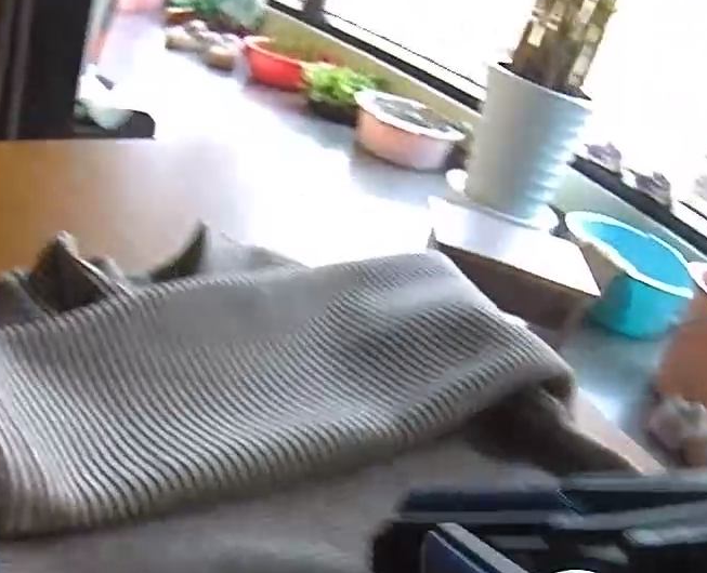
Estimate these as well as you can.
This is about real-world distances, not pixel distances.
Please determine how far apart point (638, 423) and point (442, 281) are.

131.1 cm

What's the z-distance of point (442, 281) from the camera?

37.9 cm

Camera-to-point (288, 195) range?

53.5 cm

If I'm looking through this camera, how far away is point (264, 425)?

27.7 cm

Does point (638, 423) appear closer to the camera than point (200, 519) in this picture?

no

